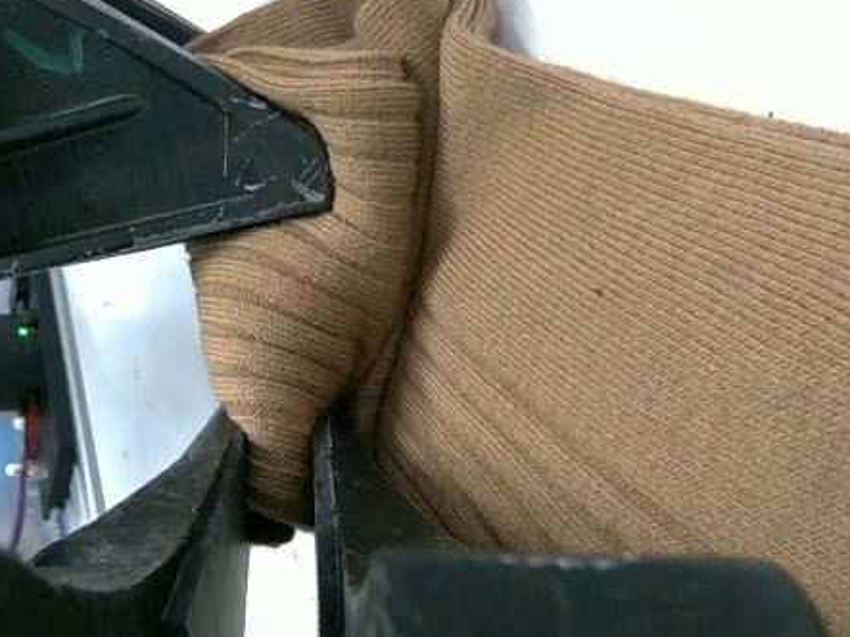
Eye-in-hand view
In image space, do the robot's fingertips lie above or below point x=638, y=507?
Above

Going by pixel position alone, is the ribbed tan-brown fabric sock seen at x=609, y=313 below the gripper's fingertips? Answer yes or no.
No

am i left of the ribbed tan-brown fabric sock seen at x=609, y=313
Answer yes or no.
Yes

